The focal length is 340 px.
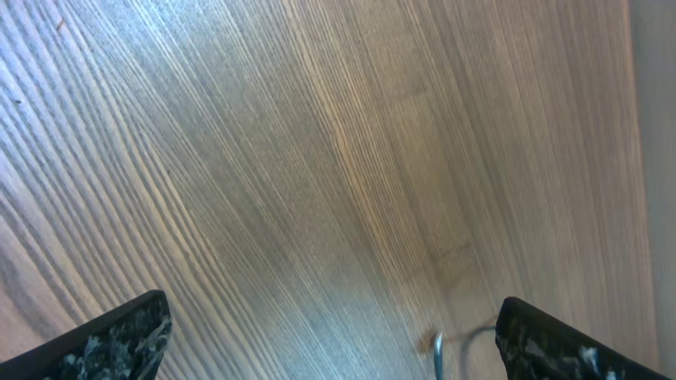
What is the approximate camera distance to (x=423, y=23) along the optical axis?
0.965ft

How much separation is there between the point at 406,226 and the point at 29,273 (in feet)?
0.942

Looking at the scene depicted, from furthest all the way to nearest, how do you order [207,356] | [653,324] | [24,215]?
[653,324]
[207,356]
[24,215]

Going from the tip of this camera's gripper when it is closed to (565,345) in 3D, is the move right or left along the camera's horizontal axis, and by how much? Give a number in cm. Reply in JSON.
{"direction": "right", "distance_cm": 4.7}

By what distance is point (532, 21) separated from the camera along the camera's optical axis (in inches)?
13.26

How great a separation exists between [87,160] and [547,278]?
0.481m

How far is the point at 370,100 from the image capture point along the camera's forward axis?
0.948ft

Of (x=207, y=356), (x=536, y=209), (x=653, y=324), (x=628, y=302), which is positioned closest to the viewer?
(x=207, y=356)

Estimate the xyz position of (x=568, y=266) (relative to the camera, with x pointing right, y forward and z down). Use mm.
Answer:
(289, 427, 95)

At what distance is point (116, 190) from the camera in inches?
9.16

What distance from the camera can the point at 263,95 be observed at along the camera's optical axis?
10.10 inches

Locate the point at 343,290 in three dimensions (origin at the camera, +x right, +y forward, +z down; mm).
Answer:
(5, 313, 91)

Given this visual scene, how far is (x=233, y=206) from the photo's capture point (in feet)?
0.865

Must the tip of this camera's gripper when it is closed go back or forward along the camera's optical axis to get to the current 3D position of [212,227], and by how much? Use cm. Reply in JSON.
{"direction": "forward", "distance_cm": 16.5}

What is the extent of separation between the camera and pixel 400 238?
0.326 metres

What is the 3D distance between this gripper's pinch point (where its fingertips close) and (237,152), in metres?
0.189

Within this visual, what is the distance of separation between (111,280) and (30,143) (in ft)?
0.338

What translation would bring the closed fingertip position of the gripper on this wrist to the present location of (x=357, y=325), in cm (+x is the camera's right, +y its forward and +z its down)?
(1.9, 23.1, 9.5)

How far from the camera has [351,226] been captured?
30.4 centimetres

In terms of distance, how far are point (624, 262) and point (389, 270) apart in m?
0.377

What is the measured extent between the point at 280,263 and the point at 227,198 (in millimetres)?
70

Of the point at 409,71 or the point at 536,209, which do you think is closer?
the point at 409,71

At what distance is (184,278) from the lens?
0.260 metres

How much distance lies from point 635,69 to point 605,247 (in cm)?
22.5

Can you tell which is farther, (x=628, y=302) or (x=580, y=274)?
(x=628, y=302)

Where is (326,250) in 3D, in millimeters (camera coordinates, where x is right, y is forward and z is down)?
(-10, 299, 52)

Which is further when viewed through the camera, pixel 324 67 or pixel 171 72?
pixel 324 67
